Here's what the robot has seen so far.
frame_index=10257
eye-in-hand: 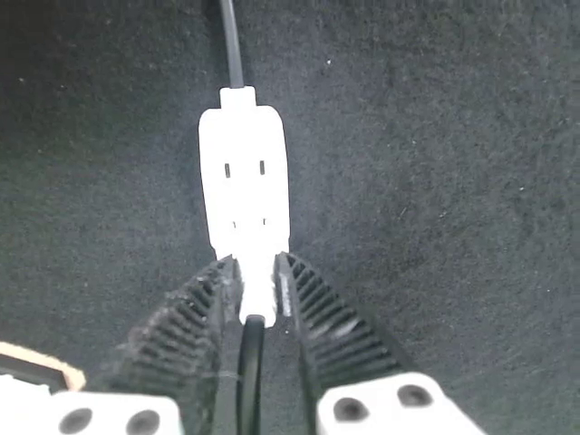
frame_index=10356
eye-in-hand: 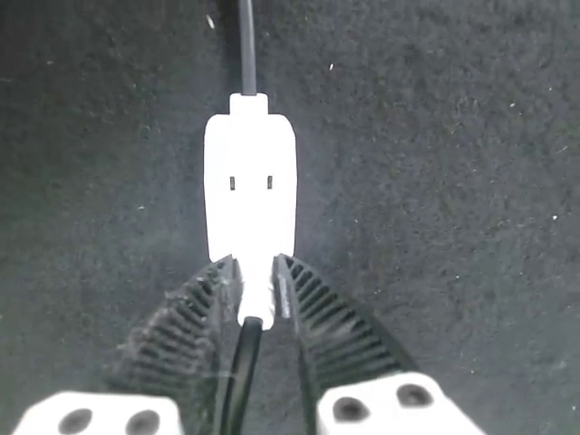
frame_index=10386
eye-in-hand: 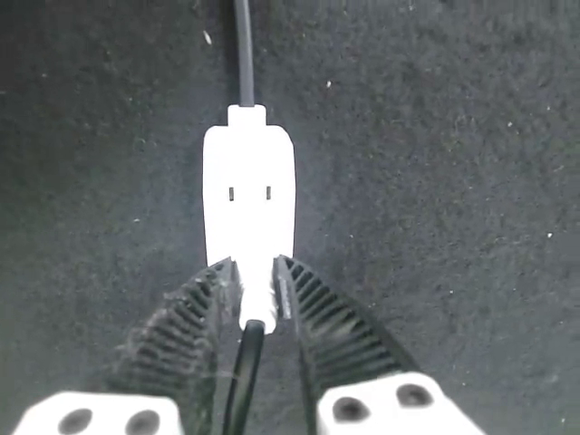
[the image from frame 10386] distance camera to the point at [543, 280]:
17.4 cm.
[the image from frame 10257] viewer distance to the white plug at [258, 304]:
12.6 cm.
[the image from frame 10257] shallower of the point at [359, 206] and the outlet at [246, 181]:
The outlet at [246, 181].
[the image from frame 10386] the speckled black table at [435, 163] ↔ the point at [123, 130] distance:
10.7 cm.
